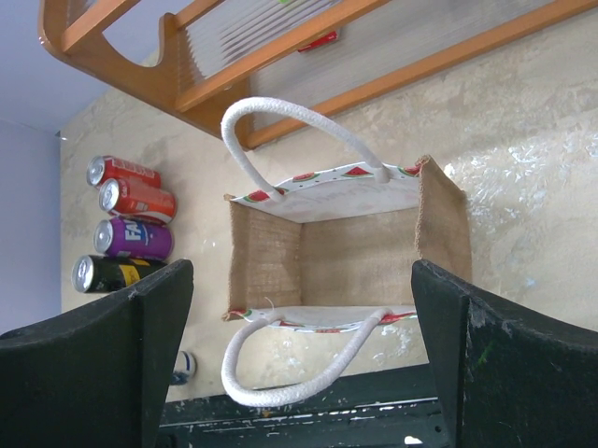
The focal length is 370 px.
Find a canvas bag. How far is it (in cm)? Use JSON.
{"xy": [329, 242], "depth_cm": 49.1}
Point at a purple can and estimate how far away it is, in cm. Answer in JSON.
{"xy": [119, 237], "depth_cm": 56.5}
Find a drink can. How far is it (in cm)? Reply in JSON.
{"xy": [125, 198], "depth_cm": 57.7}
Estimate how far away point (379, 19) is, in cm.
50.7
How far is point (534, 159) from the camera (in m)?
0.38
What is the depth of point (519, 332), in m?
0.08
